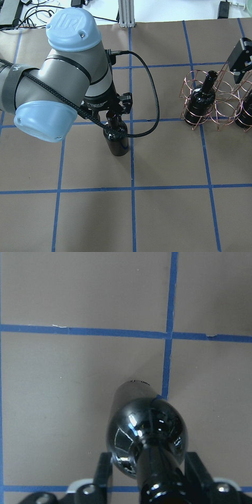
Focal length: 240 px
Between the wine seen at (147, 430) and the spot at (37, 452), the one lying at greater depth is the spot at (37, 452).
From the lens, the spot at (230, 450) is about 0.379 metres away.
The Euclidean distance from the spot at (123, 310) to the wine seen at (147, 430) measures 0.206 metres.
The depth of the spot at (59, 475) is 0.374 metres.
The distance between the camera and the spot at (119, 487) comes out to 0.380 metres.
